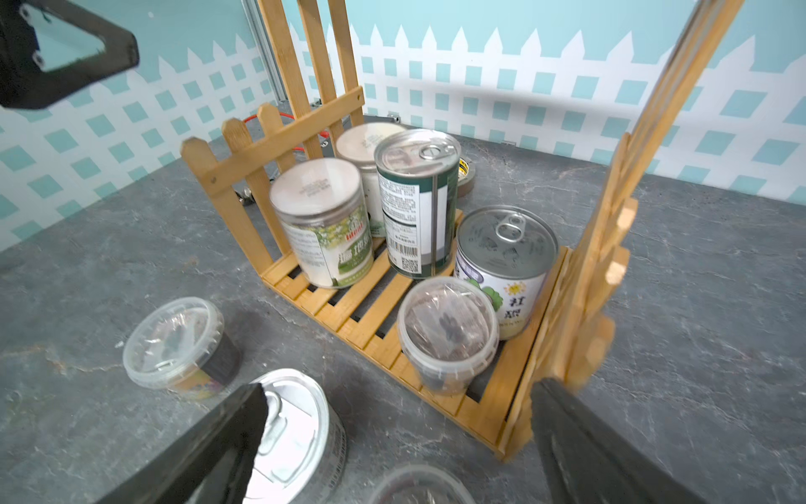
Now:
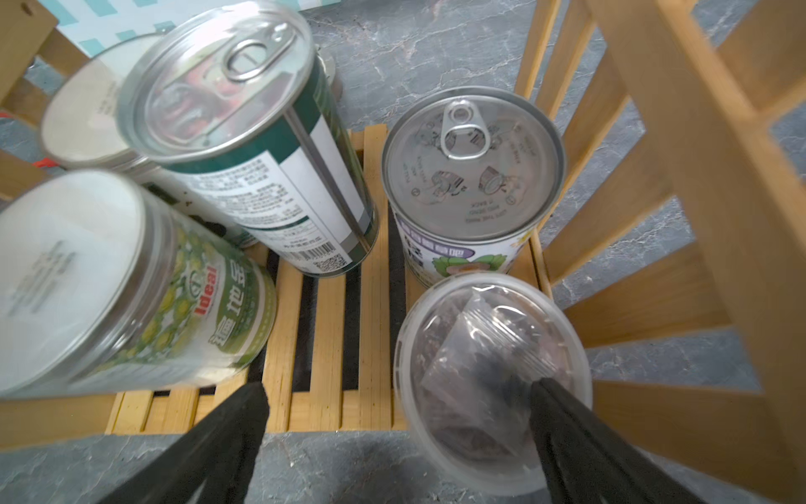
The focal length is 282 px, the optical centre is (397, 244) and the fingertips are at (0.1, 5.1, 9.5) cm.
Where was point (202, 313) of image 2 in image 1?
[347, 239]
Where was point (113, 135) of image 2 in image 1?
[369, 153]
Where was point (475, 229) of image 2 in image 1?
[489, 268]
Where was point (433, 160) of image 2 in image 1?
[488, 232]
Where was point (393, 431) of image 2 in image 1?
[388, 373]
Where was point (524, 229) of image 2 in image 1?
[513, 281]
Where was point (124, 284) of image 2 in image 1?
[338, 204]
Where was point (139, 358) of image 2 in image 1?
[320, 236]
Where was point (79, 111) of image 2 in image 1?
[352, 140]
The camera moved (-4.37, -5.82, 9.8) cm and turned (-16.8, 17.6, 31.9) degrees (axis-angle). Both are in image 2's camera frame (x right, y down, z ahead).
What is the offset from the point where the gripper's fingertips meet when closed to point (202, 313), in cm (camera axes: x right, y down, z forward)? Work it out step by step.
Same point in image 1: (347, 239)
Lens distortion: small
Without the rotation = (347, 239) rotated by (16.8, -17.6, -31.9) degrees = (231, 210)
Disparity in y = 210 - 313 = -103 px
Pixels from centre = 210 - 244 = -34 px
Depth = (focal length * move down - pixels from centre * move ahead) / disparity = (282 * (-5.82) - (-34) * 9.8) / (-103) = (-1641.24 - (-333.2)) / (-103) = -1308.04 / (-103) = 12.7 cm
Right of the camera ~ -8.8 cm
Down from the camera ~ 2.9 cm
Offset = (right, down, depth) - fingertips = (-8.8, 2.9, 12.7) - (0.1, 5.1, 9.5) = (-8.9, -2.2, 3.2) cm
Between the fingers? no
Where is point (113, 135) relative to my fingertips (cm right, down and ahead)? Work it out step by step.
Same point in image 1: (369, 153)
Lens distortion: small, but non-square pixels can throw off triangulation
Depth ~ 13.4 cm
Right of the camera ~ -13.5 cm
Down from the camera ~ -4.8 cm
Offset = (right, down, depth) - fingertips = (-13.5, -4.8, 13.4) - (0.1, 5.1, 9.5) = (-13.6, -9.9, 3.9) cm
Between the fingers? no
